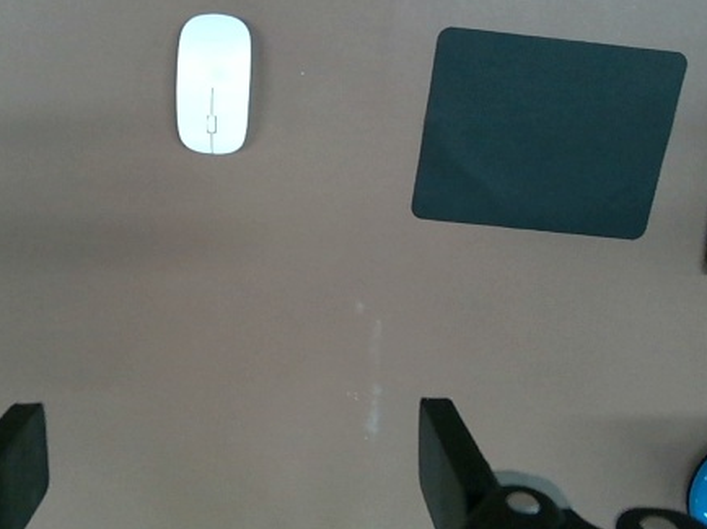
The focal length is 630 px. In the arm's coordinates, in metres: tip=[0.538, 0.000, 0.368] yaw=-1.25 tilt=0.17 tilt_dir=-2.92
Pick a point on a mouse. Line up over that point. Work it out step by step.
Mouse: at (214, 56)
Going straight down, the gripper lands at: (270, 133)
Error right in the image ~ -0.043 m
Error up in the image ~ 0.066 m
Image right, in the arm's axes = (cos(yaw), sin(yaw)) = (cos(-1.25), sin(-1.25)) = (0.315, -0.949)
Image up, in the arm's axes = (-sin(yaw), cos(yaw)) = (0.949, 0.315)
Move = error right * image right + error up * image up = -0.043 * (0.315, -0.949) + 0.066 * (0.949, 0.315) = (0.049, 0.062) m
New position = tip + move = (0.538, 0.000) + (0.049, 0.062) = (0.587, 0.062) m
Distance to move = sqrt(0.049**2 + 0.062**2) = 0.079 m
Lined up before moving (within 0.02 m)? 0.079 >= 0.02, so no
